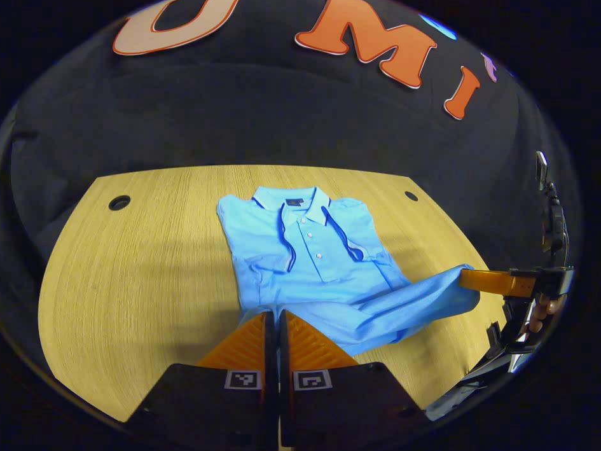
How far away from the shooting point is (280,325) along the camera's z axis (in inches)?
4.71

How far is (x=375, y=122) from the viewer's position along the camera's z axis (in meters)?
0.476

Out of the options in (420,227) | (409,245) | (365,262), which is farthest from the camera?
(420,227)

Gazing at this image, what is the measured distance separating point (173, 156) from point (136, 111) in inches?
7.08

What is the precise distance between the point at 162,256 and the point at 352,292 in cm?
31.2

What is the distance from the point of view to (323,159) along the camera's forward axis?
571mm

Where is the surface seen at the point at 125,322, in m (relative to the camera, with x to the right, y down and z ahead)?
(-0.236, 0.153, 0.171)

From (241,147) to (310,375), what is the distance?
1.716ft

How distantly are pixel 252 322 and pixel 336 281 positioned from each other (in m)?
0.210

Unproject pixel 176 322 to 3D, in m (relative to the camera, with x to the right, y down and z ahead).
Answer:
(-0.159, 0.145, 0.203)

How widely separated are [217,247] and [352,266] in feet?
0.760

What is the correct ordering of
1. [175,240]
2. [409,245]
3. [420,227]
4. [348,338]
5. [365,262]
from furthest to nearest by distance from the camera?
[420,227] > [409,245] > [365,262] > [175,240] > [348,338]

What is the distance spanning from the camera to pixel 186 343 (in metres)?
0.185

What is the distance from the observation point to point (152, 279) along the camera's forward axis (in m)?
0.236

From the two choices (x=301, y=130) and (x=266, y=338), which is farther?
(x=301, y=130)

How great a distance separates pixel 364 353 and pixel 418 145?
27.81 inches

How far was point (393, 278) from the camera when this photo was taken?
0.330 metres

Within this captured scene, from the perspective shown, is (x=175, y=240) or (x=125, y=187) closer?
(x=175, y=240)

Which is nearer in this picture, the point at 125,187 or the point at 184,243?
the point at 184,243

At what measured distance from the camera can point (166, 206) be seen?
1.171ft

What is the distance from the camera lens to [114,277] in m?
0.212

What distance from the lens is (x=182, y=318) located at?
8.25 inches

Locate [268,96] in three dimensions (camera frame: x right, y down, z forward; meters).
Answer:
(-0.061, -0.325, 0.362)
